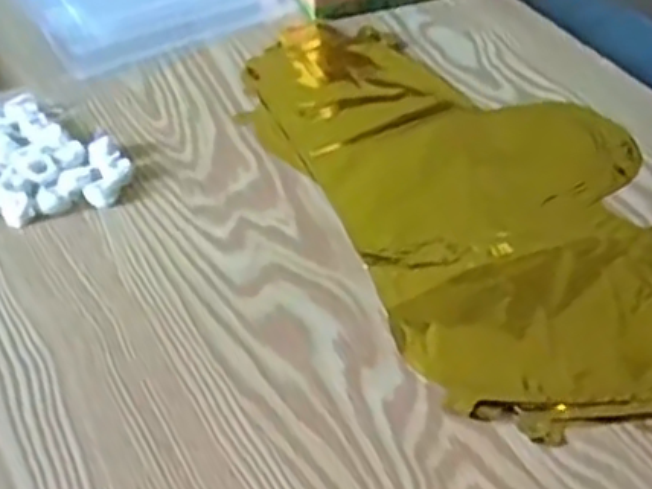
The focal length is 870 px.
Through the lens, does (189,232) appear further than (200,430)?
Yes

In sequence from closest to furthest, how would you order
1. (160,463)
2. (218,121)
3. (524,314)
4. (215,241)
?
1. (160,463)
2. (524,314)
3. (215,241)
4. (218,121)

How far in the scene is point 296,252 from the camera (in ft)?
1.707

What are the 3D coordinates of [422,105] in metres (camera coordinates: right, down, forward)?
(0.070, -0.099, 0.622)

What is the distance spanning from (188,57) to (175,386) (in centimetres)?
32.4

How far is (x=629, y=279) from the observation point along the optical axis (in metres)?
0.487

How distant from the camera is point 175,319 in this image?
0.484 meters

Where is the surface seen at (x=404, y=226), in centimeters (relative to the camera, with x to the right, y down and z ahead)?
(4.9, -1.1, 53.2)

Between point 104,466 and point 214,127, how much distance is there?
0.906 feet

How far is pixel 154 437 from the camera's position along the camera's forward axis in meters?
0.427

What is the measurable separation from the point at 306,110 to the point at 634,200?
235mm

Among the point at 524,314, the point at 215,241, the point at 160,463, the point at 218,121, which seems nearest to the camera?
the point at 160,463

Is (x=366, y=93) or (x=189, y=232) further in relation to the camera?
(x=366, y=93)

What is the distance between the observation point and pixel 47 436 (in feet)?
1.415

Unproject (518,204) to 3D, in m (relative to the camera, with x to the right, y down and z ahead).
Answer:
(0.122, -0.025, 0.542)

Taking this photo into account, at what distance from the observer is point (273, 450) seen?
0.417 meters

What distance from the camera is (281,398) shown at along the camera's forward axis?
0.440m

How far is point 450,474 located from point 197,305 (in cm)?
17.5

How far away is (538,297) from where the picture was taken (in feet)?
1.568

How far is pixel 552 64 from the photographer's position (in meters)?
0.660

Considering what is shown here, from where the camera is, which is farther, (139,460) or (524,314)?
(524,314)

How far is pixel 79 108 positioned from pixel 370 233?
0.810ft

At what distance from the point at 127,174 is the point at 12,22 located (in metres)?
0.241
